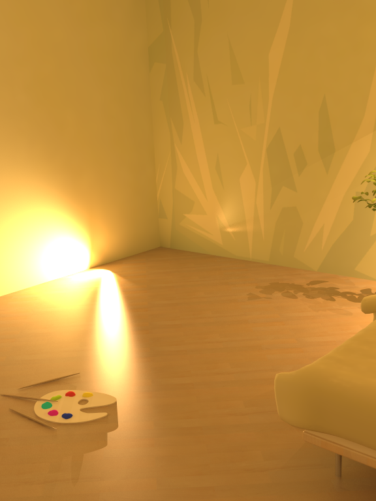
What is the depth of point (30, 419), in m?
2.531
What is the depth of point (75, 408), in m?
2.613
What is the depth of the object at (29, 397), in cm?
271.9
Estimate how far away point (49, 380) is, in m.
2.877
